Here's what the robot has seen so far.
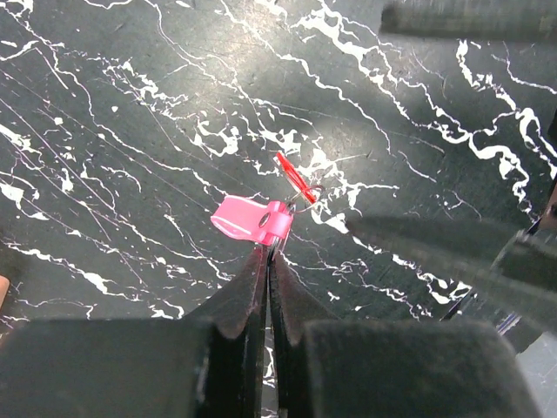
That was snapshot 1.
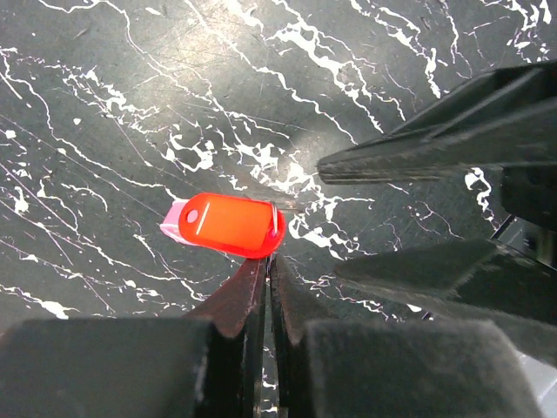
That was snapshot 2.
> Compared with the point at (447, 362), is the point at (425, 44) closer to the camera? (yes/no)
No.
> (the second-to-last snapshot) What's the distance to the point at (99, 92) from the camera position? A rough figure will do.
28 cm.
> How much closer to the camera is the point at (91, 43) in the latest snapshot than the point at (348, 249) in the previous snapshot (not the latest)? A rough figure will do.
11 cm.
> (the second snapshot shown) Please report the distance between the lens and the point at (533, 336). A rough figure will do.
10 cm.
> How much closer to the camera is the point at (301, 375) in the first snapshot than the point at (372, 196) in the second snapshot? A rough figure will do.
31 cm.
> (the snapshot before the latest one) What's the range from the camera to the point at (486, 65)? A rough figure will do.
31 cm.
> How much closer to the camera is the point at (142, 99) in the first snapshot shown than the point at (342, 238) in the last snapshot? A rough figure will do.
6 cm.
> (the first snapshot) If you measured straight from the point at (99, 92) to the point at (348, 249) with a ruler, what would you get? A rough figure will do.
28 cm.
